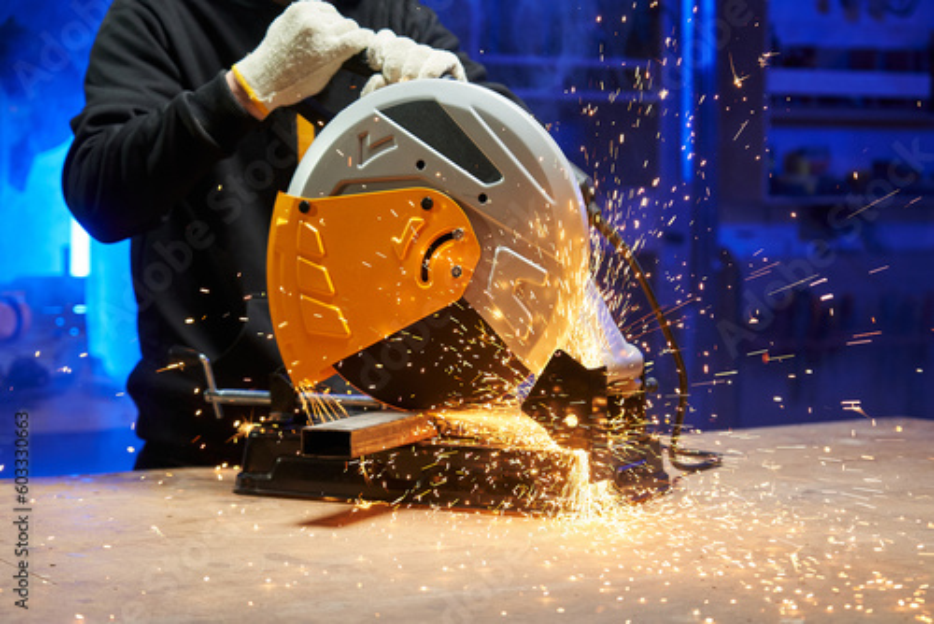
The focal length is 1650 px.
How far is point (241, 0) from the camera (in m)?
2.336
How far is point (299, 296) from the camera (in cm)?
184.8
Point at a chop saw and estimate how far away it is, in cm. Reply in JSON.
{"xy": [445, 316], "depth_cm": 183.8}
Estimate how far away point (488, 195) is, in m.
1.803
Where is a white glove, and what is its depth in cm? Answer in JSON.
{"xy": [408, 62], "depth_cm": 192.7}
